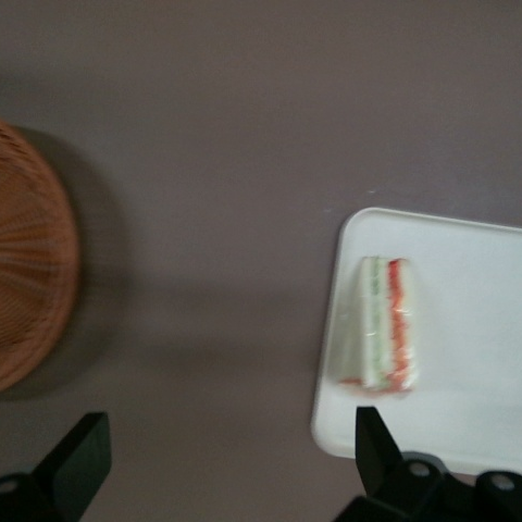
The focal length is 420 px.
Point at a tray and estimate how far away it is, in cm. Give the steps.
Location: (509, 317)
Edge pixels: (473, 474), (508, 227)
Size in pixels = sqrt((508 - 473)^2 + (474 - 227)^2) = 249 px
True size: about 26.8 cm
Distance from the camera = focal length * true size / size in pixels = 420 * 26.8 / 249 = 45.2 cm
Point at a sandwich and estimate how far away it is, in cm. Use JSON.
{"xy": [386, 323], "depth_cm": 40.0}
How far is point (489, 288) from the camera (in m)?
0.446
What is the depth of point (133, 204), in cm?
44.7
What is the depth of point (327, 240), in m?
0.447
